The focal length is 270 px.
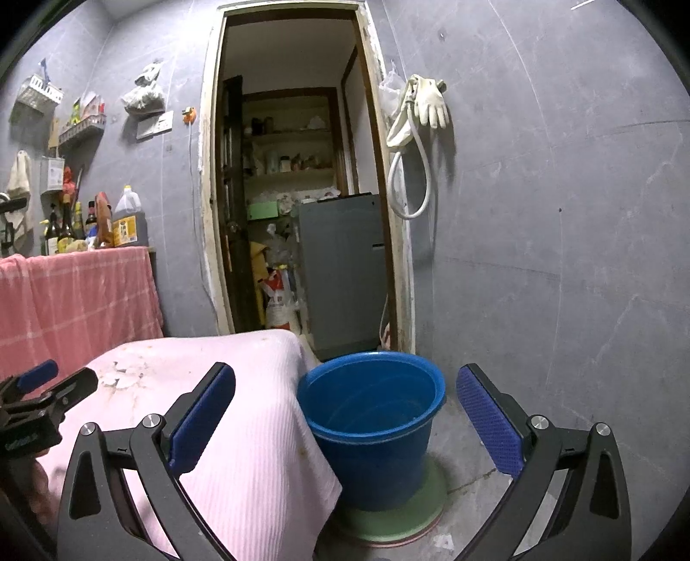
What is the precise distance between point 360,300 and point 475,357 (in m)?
0.73

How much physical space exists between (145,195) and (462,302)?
1.23 m

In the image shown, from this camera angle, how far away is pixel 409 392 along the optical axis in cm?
52.4

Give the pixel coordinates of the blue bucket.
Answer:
(373,427)

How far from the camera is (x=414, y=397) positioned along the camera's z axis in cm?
51.3

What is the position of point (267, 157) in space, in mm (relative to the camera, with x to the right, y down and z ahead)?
(-639, -1105, 2001)

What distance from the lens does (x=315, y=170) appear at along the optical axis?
209.8cm

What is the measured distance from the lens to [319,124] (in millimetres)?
2011

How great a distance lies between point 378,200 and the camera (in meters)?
1.36

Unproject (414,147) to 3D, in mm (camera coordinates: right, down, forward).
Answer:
(289, -562, 929)

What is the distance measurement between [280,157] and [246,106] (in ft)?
2.07

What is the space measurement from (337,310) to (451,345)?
2.076 feet

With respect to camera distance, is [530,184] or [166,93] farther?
[166,93]

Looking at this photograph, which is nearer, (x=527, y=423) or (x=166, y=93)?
(x=527, y=423)

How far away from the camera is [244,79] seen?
62.79 inches

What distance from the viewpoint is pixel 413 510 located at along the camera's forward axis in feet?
1.33

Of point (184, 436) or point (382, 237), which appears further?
point (382, 237)

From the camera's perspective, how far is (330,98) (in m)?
1.94
